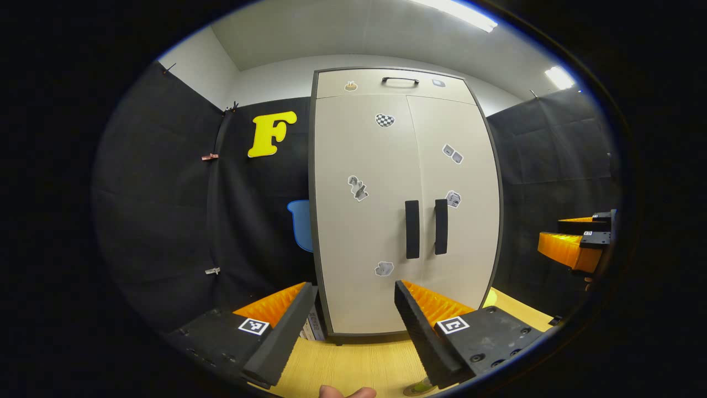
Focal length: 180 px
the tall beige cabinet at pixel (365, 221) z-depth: 40.5 centimetres
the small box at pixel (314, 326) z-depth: 49.7 centimetres
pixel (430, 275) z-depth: 38.8 centimetres
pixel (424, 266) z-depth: 39.0 centimetres
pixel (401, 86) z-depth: 42.5 centimetres
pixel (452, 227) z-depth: 38.6 centimetres
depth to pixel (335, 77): 43.9 centimetres
